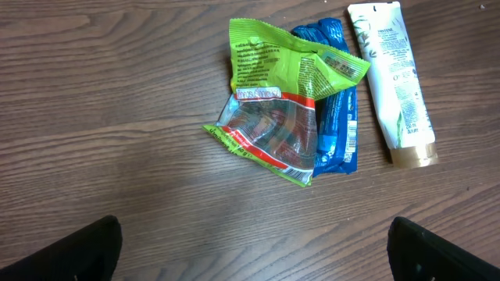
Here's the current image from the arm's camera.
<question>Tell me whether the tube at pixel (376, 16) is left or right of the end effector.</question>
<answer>right</answer>
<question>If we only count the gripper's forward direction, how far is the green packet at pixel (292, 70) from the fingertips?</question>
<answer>around 18.1cm</answer>
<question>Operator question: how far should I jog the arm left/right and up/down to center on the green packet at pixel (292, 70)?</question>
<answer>4.1cm right; 2.5cm up</answer>
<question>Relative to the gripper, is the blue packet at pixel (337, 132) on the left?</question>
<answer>no</answer>
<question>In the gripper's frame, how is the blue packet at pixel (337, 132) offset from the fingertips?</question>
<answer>9.6cm right; 4.2cm down; 18.6cm forward</answer>
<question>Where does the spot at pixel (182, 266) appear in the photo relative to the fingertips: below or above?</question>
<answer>below</answer>
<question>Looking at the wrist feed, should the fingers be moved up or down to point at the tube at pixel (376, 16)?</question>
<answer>up</answer>
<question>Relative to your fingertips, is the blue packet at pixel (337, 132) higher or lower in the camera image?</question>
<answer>higher</answer>
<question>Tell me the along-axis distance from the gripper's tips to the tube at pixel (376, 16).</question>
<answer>around 28.3cm</answer>
